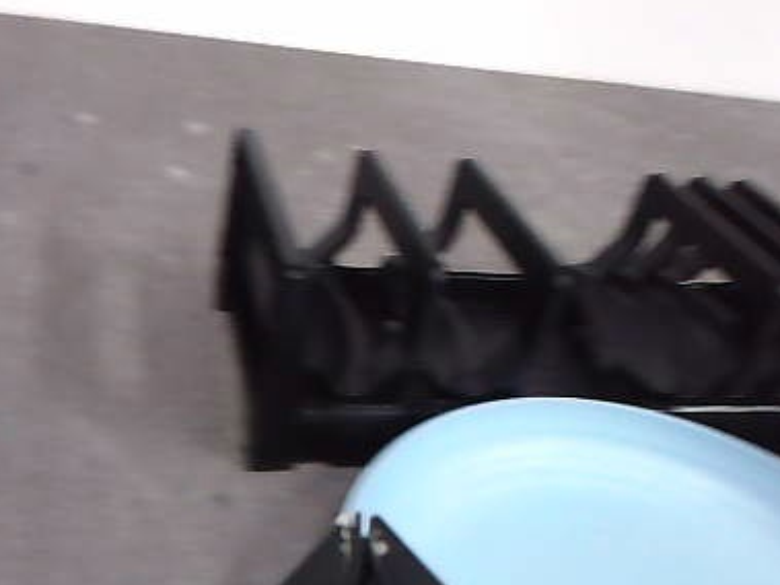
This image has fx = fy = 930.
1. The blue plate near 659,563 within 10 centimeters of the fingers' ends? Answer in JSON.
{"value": false}
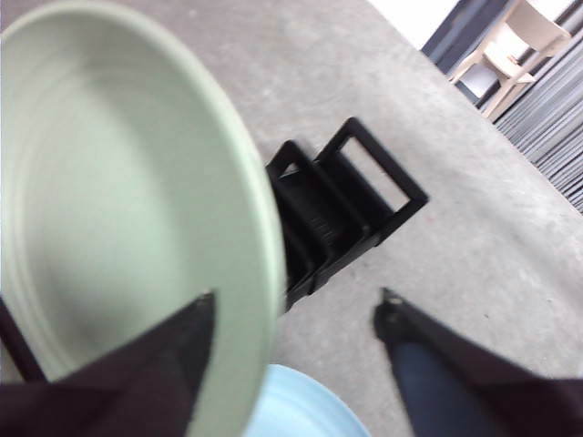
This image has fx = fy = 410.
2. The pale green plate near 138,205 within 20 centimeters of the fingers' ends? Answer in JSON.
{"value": true}
